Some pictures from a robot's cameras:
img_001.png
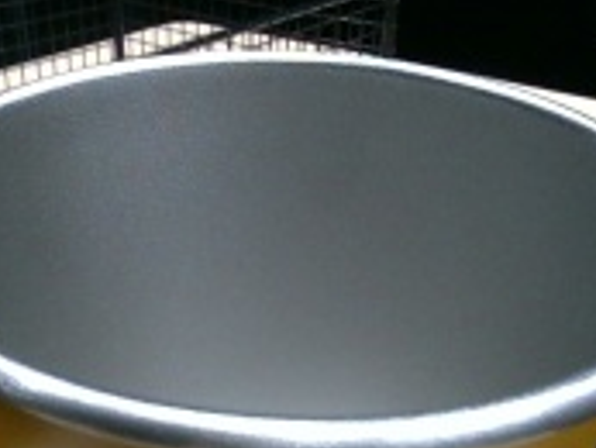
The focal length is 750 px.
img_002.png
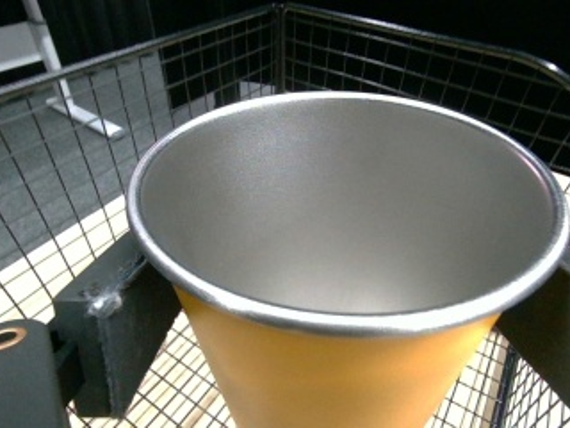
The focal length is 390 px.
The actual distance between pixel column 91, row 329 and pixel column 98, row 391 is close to 13 mm.
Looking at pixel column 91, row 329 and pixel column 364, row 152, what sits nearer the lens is pixel column 91, row 329.
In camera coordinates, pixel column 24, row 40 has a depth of 1598 mm.
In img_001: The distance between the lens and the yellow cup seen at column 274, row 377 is 125 mm.
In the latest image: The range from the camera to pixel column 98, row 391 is 67 mm.
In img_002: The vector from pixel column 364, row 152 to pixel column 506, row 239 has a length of 40 mm.
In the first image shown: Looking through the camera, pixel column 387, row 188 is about 101 mm away.
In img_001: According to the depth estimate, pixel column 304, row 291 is 115 mm from the camera.
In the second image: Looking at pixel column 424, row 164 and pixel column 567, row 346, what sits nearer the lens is pixel column 567, row 346.
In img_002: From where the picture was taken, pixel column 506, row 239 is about 71 mm away.
